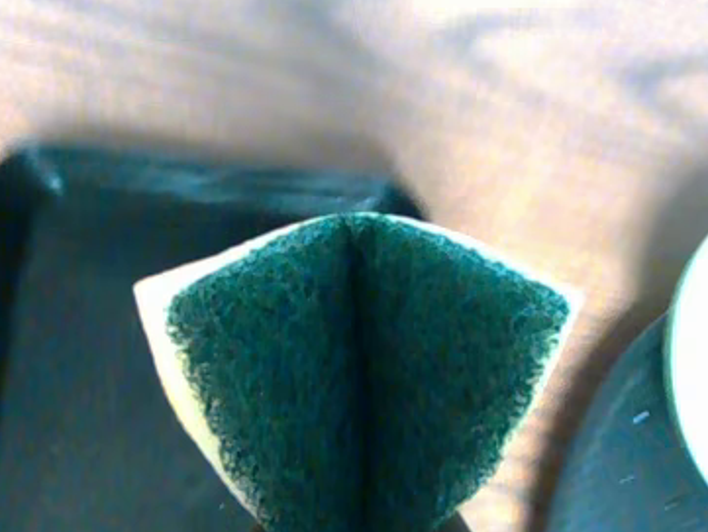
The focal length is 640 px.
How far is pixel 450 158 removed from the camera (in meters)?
0.343

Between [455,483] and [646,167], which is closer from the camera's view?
[455,483]

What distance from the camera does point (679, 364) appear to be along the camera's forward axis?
299mm

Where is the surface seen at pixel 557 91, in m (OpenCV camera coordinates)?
(0.118, -0.101, 0.366)

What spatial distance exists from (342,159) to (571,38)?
164 millimetres

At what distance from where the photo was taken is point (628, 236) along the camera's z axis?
0.348m

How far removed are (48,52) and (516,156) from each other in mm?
251

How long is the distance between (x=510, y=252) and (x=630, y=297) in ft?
0.229

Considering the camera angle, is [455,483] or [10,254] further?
[10,254]

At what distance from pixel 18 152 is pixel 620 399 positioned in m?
0.297

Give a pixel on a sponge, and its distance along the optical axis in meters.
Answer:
[352, 385], 0.077 meters

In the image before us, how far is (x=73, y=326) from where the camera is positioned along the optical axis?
0.287m

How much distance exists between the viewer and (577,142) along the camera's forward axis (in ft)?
1.178

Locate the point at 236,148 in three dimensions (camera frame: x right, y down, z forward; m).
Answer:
(-0.060, -0.060, 0.324)

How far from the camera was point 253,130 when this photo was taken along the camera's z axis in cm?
32.9

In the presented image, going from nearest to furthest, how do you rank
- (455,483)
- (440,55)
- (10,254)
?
(455,483) → (10,254) → (440,55)

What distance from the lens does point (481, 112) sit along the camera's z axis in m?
0.354

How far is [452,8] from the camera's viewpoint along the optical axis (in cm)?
37.0
